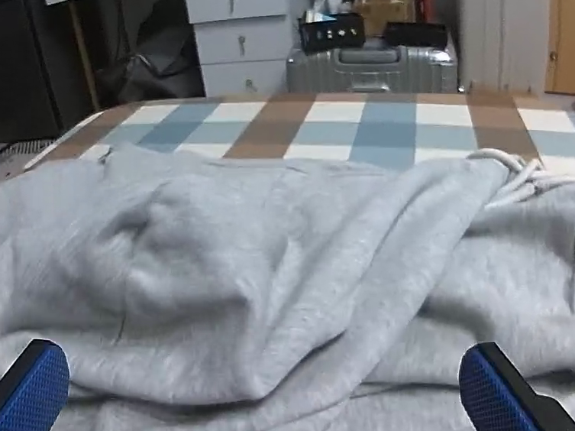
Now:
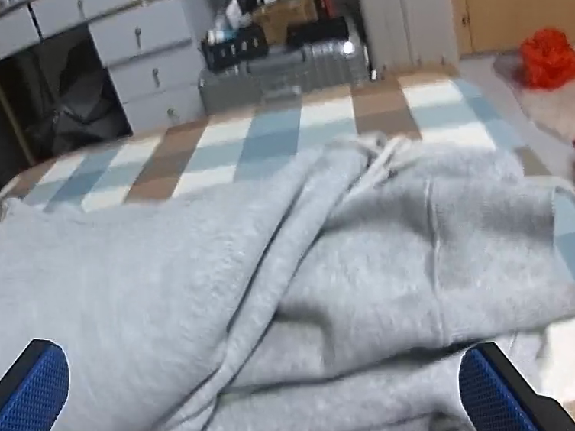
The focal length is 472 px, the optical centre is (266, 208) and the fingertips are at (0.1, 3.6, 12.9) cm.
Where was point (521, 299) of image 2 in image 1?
out of view
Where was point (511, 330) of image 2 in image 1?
out of view
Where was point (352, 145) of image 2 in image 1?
[489, 153]
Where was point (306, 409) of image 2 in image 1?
[447, 417]
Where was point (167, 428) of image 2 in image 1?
[298, 415]
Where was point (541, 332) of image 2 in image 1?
out of view
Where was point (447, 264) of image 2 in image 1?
out of view
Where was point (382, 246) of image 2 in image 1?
[526, 261]
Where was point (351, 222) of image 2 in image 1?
[495, 231]
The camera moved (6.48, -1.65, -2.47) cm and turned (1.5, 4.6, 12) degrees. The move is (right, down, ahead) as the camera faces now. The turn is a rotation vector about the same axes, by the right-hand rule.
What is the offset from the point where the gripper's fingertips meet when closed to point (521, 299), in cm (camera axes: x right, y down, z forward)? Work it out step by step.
Match in image 1: out of view, so can't triangulate
Depth by eye ~ 21.6 cm
Right of the camera ~ 13.2 cm
Down from the camera ~ 4.8 cm
Offset = (right, down, depth) - fingertips = (13.2, 4.8, 21.6) - (0.1, 3.6, 12.9) = (13.1, 1.2, 8.7) cm
Between the fingers? no
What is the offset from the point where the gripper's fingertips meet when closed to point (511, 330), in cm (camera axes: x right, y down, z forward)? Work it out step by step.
Match in image 1: out of view, so can't triangulate
Depth by eye ~ 20.2 cm
Right of the camera ~ 11.9 cm
Down from the camera ~ 5.9 cm
Offset = (right, down, depth) - fingertips = (11.9, 5.9, 20.2) - (0.1, 3.6, 12.9) = (11.8, 2.3, 7.3) cm
Between the fingers? no
